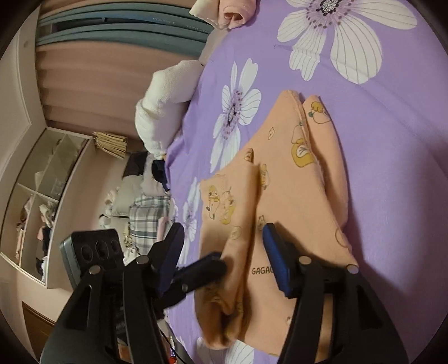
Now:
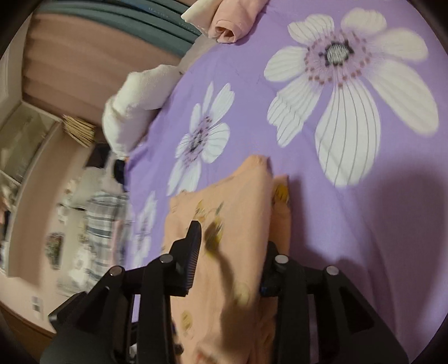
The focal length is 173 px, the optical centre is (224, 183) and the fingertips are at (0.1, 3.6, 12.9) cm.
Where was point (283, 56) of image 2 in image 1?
[289, 21]
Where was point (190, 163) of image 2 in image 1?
[229, 134]
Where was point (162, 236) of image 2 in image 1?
[206, 215]
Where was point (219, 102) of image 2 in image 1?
[245, 76]
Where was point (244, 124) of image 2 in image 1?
[272, 80]
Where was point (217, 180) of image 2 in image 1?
[256, 131]
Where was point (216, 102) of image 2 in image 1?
[242, 76]
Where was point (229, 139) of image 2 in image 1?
[261, 98]
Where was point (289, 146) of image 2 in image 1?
[313, 76]
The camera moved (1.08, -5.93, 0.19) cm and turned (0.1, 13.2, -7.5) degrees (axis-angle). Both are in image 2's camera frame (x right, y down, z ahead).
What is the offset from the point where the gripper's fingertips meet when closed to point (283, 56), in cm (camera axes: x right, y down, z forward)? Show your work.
Match in image 1: (289, 21)
Lens distortion: too large to triangulate
Depth ≈ 17.8 cm
Right of the camera ≈ 8.1 cm
Down from the camera ≈ -17.4 cm
Offset = (right, down, depth) − fingertips = (8.1, -17.4, 17.8) − (0.1, 3.6, 12.9) = (8.0, -21.0, 4.9) cm
If I closed now, would that point be between the fingertips? no
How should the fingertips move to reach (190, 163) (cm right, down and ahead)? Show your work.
Match in image 1: (229, 134)
Lens distortion: small
Corrected for the turn = (229, 134) rotated by (-0.1, -13.2, 7.5) degrees = (195, 132)
Shift in y = 132 − 163 = -31 px
Pixels from centre = 132 − 183 = -51 px
Depth = (focal length × move down − pixels from centre × move ahead) / shift = (173 × (-5.93) − (-51) × 0.19) / (-31) = (-1025.89 − (-9.69)) / (-31) = -1016.2 / (-31) = 32.8 cm
Right of the camera ≈ -6.6 cm
Down from the camera ≈ -4.0 cm
Offset = (right, down, depth) − fingertips = (-6.6, -4.0, 32.8) − (0.1, 3.6, 12.9) = (-6.7, -7.6, 19.9) cm
If I closed now, would that point be between the fingertips? no
